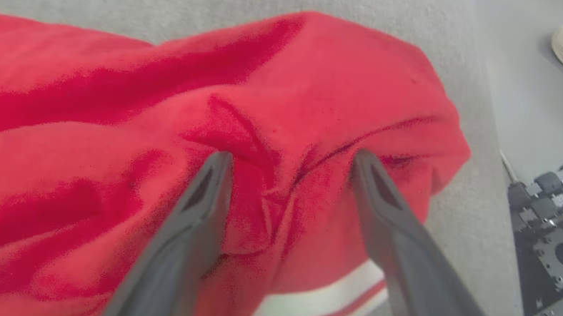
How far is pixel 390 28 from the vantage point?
0.666 ft

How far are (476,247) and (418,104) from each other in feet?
0.26

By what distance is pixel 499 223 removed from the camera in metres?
0.17

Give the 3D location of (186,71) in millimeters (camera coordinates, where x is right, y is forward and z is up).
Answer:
(-42, 155, 38)

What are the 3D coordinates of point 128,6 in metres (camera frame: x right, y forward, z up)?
(-0.080, 0.182, 0.080)

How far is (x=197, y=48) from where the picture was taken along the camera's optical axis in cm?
15.3

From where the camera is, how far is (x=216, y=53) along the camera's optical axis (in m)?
0.15

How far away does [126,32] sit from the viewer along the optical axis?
174 mm

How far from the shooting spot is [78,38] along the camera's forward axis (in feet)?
0.54

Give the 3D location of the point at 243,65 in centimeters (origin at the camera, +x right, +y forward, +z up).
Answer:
(-1.7, 15.7, 4.2)

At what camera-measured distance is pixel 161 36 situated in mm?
177

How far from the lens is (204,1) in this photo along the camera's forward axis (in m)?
0.19

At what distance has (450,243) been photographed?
163mm

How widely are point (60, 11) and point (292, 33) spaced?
119mm
